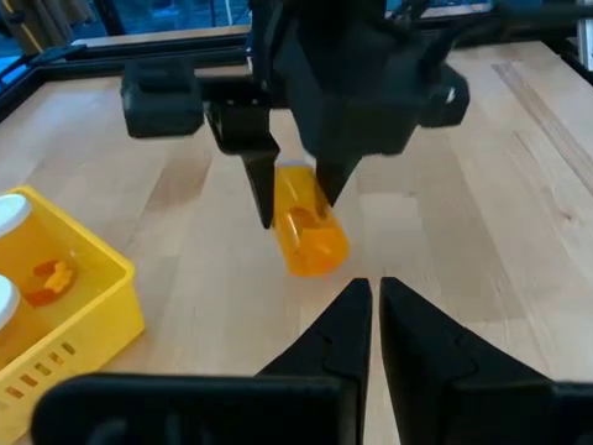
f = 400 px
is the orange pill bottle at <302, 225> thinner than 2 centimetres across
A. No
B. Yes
A
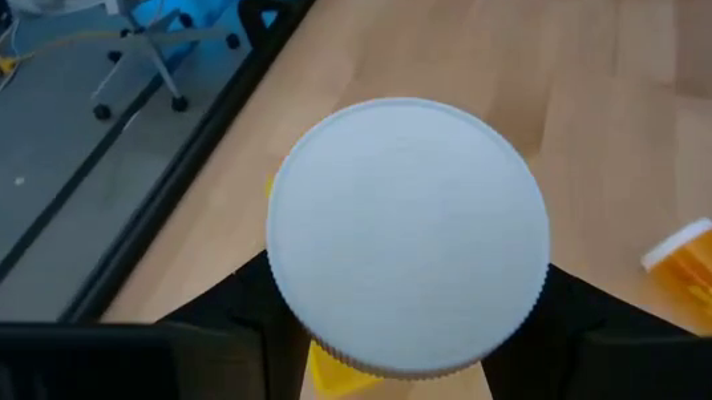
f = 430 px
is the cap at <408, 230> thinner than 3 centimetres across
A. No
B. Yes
A
